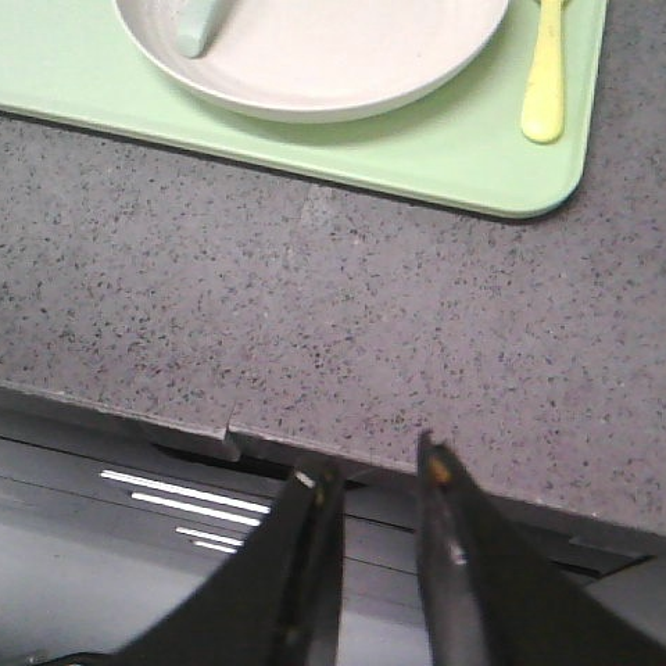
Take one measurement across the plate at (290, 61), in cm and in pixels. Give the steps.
Physical size ≈ 16.3 cm
Opposite edges: (151, 61), (469, 61)
Size in pixels = 469 - 151 = 318 px
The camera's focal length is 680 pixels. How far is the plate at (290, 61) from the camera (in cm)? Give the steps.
Distance from the camera = focal length · physical size / size in pixels = 680 · 16.3 / 318 = 34.9 cm
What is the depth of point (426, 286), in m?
0.33
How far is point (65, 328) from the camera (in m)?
0.32
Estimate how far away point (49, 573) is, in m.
0.99
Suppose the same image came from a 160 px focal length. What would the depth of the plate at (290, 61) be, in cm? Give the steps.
Distance from the camera = focal length · physical size / size in pixels = 160 · 16.3 / 318 = 8.2 cm
